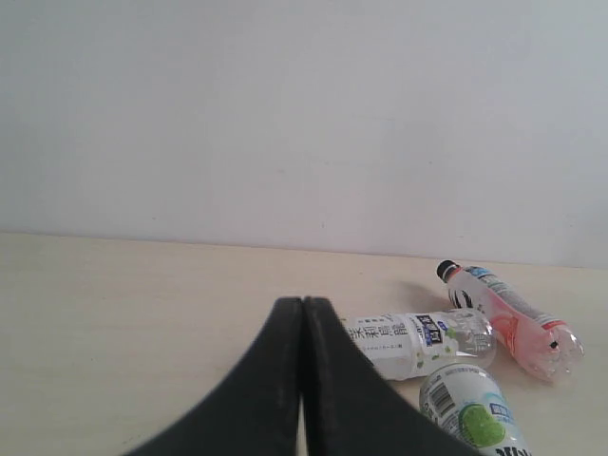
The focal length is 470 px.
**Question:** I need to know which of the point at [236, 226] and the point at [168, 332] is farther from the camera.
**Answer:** point at [236, 226]

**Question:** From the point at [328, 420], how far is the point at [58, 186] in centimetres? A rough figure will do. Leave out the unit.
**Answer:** 64

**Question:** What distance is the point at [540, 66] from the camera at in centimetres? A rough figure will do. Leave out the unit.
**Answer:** 69

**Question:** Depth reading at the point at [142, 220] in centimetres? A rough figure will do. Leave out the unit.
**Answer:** 66

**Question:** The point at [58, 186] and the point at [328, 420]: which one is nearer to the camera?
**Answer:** point at [328, 420]

